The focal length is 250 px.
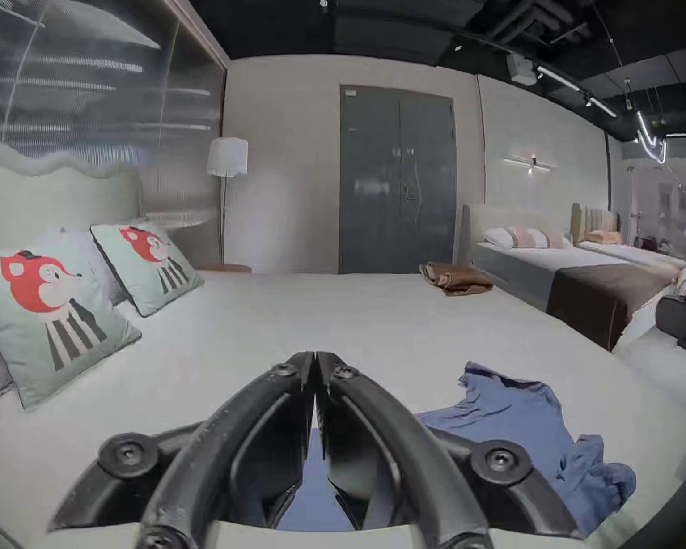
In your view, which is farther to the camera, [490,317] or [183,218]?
[183,218]

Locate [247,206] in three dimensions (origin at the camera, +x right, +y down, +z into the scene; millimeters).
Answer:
(-1081, -759, 2662)

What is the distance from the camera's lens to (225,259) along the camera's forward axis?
2.787 m

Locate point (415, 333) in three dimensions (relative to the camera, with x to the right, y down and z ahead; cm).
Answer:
(21.5, 17.6, 73.3)

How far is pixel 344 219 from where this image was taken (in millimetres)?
2838

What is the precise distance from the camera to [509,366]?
53.8 cm

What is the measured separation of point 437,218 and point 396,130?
3.805 ft

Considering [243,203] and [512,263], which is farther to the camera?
[243,203]

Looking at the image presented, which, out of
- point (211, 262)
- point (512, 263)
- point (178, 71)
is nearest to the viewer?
point (178, 71)

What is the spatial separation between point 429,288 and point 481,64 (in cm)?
361.2

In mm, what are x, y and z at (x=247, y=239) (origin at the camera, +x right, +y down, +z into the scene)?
(-1086, -394, 2756)

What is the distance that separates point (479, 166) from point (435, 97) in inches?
40.95

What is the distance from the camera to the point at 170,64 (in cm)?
117.8

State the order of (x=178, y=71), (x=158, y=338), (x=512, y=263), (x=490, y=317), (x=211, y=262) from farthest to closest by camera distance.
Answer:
(x=211, y=262)
(x=512, y=263)
(x=178, y=71)
(x=490, y=317)
(x=158, y=338)

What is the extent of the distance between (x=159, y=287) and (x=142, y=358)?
375 millimetres

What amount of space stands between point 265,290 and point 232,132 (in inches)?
93.19

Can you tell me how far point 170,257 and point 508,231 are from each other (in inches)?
123.68

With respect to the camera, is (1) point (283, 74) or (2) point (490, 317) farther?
(1) point (283, 74)

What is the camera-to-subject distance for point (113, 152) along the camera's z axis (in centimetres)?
88.7

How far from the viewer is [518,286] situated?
199.3 centimetres

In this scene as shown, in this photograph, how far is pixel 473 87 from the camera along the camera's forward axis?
250.0 cm

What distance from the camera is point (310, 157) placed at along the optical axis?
2.604 metres

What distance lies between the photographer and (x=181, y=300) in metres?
0.864
